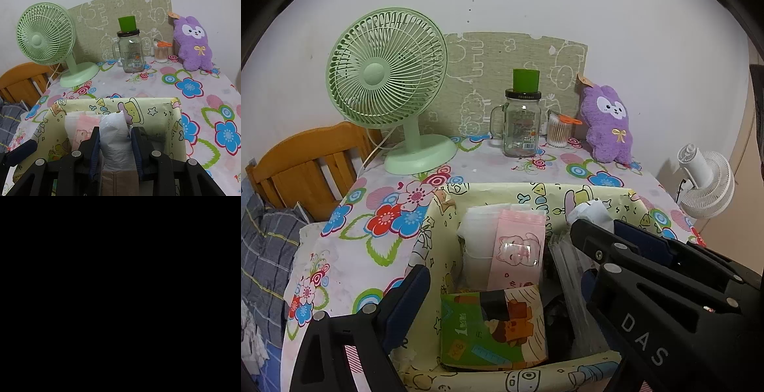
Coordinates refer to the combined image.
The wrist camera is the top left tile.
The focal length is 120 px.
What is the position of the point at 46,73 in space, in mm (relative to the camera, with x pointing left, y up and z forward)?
(431, 144, 601)

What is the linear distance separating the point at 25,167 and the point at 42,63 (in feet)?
1.113

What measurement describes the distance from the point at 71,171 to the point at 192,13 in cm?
57.8

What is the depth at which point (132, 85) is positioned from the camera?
13.99 inches

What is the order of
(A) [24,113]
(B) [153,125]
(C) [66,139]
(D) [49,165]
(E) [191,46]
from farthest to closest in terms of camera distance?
1. (A) [24,113]
2. (E) [191,46]
3. (C) [66,139]
4. (B) [153,125]
5. (D) [49,165]

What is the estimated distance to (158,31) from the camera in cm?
42.1

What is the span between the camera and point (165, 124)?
16.8cm

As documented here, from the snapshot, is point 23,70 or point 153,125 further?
point 23,70

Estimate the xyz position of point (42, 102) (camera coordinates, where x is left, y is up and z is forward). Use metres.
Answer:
(0.290, -0.015, 0.385)

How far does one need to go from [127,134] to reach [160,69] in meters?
0.333

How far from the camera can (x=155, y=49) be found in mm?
413

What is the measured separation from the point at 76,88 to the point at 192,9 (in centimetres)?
55.8

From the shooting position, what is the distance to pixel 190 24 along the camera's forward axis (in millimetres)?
332

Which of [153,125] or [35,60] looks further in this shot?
[35,60]

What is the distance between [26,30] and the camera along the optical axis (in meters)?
0.236

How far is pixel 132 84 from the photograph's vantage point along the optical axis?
355mm

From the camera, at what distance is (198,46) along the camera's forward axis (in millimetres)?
314

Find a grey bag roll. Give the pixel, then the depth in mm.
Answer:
(115, 136), 110 mm
